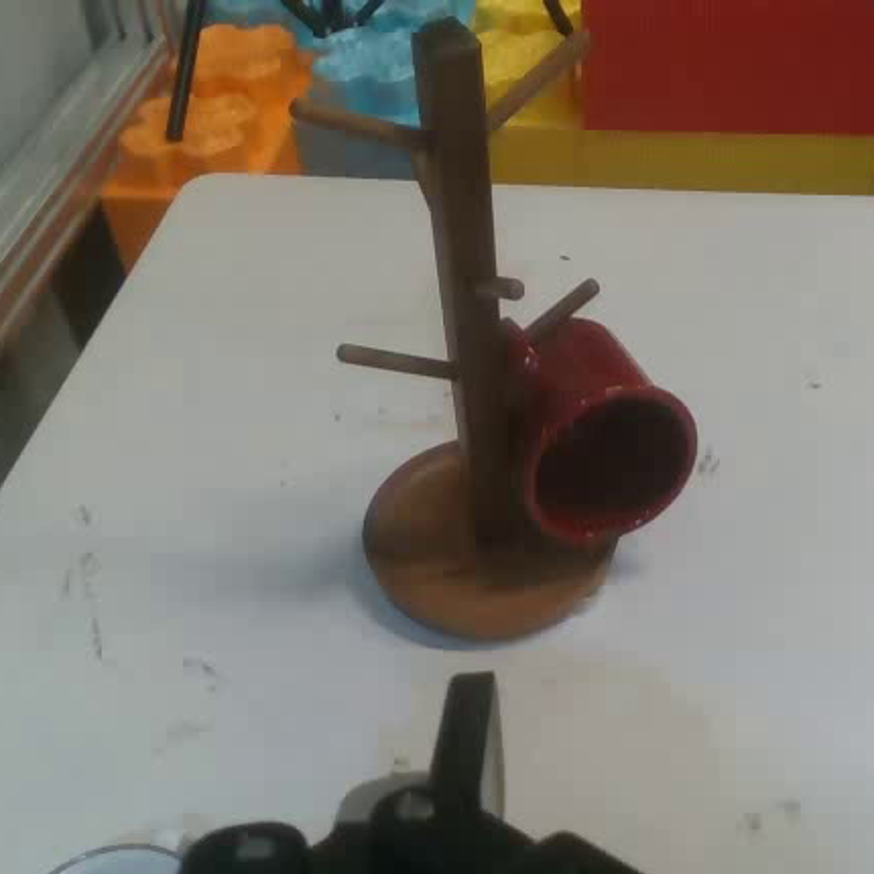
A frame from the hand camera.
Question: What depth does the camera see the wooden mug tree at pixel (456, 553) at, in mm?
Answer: 702 millimetres

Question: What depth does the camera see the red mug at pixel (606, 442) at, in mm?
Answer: 696 millimetres

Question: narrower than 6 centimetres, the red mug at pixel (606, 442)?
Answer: no

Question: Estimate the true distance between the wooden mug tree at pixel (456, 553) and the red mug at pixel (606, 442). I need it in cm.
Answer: 10.7 centimetres

